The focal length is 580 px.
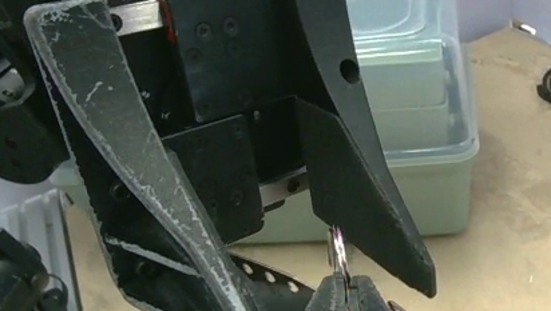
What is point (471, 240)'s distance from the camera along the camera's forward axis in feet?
1.81

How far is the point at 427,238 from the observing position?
0.57 metres

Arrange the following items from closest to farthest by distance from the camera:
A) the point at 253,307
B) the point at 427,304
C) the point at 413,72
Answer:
the point at 253,307 < the point at 413,72 < the point at 427,304

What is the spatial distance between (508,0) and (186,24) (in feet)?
2.83

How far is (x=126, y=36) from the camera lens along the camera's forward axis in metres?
0.20

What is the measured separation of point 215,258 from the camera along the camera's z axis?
162mm

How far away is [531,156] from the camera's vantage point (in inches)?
24.83

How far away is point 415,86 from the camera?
480 millimetres

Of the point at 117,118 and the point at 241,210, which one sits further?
the point at 241,210

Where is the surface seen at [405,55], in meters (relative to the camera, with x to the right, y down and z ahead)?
(0.107, -0.082, 0.465)

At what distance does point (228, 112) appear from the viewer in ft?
0.70

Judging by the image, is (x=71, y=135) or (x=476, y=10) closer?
(x=71, y=135)

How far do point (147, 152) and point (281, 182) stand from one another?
77 mm

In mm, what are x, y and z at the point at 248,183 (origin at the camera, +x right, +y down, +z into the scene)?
(-10, 11, 224)

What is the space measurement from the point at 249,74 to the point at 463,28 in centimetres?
79.4

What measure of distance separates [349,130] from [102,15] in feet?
0.27

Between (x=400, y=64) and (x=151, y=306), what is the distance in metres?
0.33

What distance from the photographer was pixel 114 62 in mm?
176

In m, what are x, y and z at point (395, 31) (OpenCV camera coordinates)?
(0.099, -0.103, 0.473)

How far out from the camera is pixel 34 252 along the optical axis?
503 mm

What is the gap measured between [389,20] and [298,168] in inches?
11.50

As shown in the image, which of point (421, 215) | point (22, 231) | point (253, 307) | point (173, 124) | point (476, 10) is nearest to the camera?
point (253, 307)

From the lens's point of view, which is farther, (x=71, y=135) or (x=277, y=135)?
(x=277, y=135)
